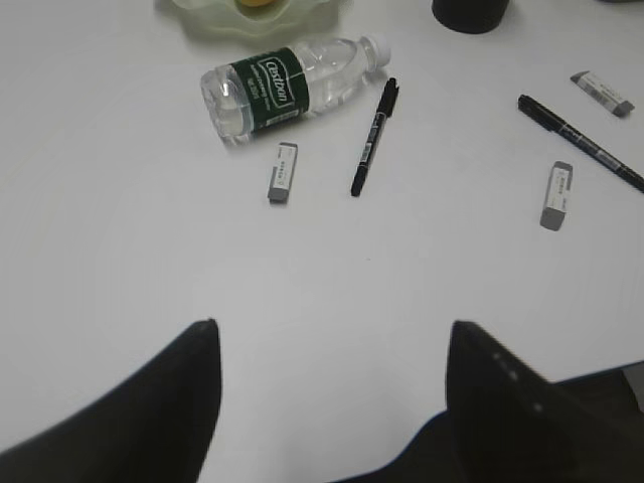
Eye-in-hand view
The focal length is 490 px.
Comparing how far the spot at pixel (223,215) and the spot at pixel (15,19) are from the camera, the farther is the spot at pixel (15,19).
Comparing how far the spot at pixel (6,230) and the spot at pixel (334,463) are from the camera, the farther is the spot at pixel (6,230).
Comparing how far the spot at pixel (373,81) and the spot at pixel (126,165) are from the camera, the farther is the spot at pixel (373,81).
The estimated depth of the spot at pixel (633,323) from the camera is 368 mm.
